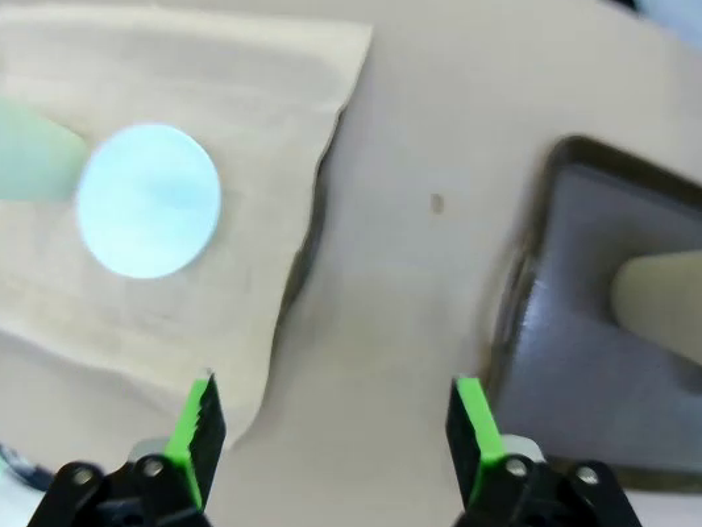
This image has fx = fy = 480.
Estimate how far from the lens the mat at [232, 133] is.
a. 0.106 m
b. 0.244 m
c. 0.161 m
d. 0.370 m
d. 0.370 m
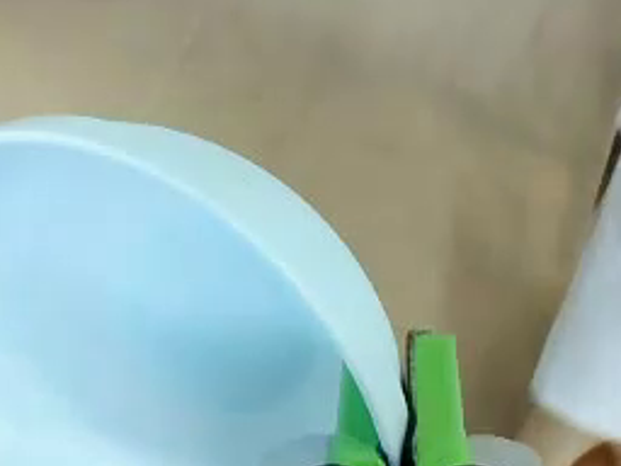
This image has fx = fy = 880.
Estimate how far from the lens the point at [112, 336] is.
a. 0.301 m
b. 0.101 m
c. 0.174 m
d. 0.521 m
c. 0.174 m
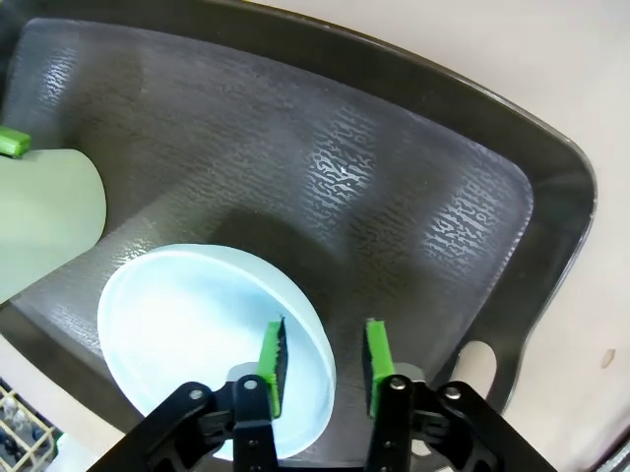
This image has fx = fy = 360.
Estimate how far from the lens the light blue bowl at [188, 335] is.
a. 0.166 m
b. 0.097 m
a. 0.166 m
